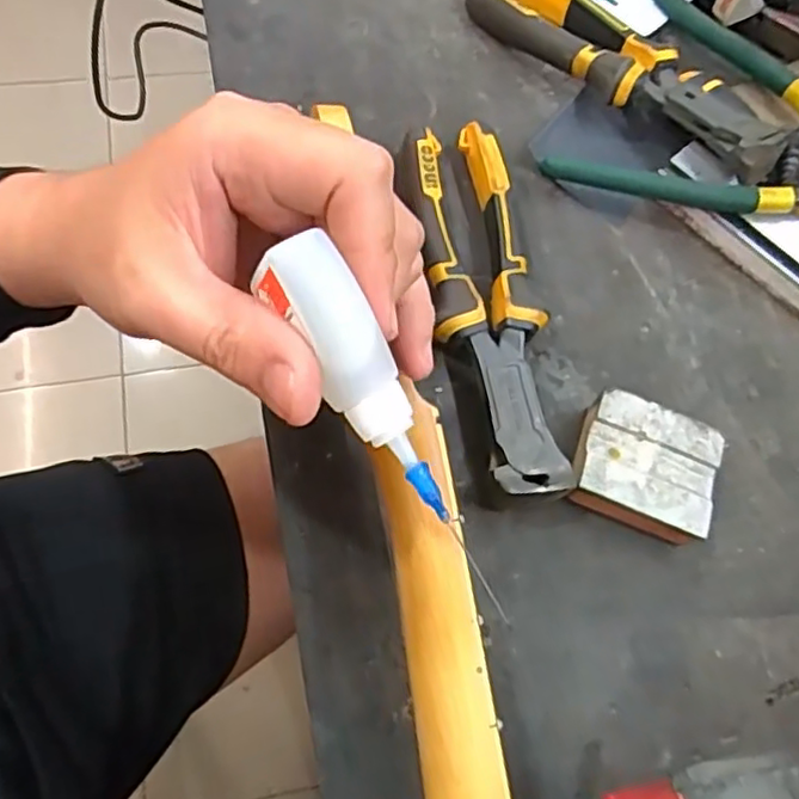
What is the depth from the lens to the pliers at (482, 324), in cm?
36.9
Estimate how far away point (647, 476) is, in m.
0.328
